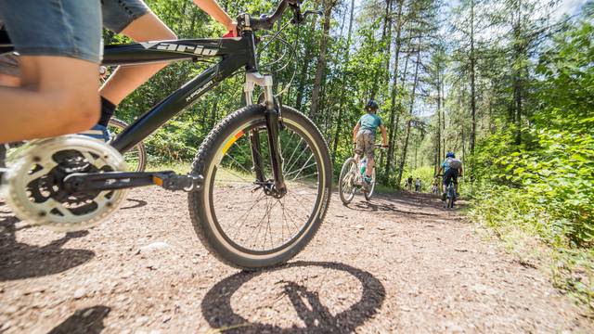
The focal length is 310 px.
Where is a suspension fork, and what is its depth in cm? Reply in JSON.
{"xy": [270, 129], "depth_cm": 126.5}
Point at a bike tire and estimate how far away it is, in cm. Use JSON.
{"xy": [209, 172], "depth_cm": 110.8}
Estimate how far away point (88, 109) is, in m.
0.84
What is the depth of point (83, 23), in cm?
80.6
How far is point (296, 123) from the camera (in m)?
1.35
